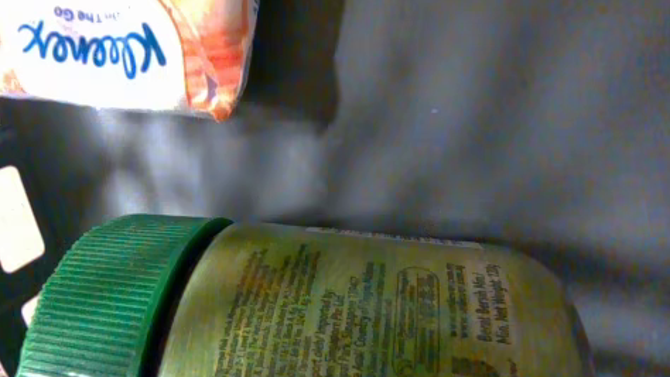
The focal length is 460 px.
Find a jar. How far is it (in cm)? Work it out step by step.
Position in the image: (396, 348)
Edge pixels: (24, 345), (587, 345)
Size in pixels = 587 - 24 = 563 px
Actual size: about 9.0 cm
Distance = focal length * actual size / size in pixels = 460 * 9.0 / 563 = 7.4 cm
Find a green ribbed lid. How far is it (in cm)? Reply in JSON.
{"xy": [101, 339], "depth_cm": 7.3}
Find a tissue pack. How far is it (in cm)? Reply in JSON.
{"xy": [101, 37], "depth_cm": 8.4}
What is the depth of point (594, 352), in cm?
10.6
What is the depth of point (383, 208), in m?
0.108
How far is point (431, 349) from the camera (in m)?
0.068
